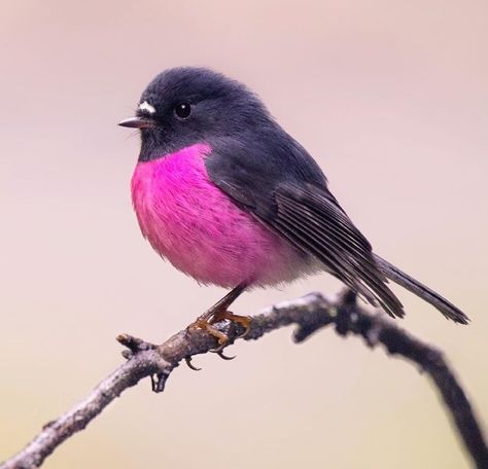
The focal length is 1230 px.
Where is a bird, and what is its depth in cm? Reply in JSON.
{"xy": [246, 200], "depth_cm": 35.2}
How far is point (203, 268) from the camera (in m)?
0.34
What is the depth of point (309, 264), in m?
0.36
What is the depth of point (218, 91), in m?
0.37
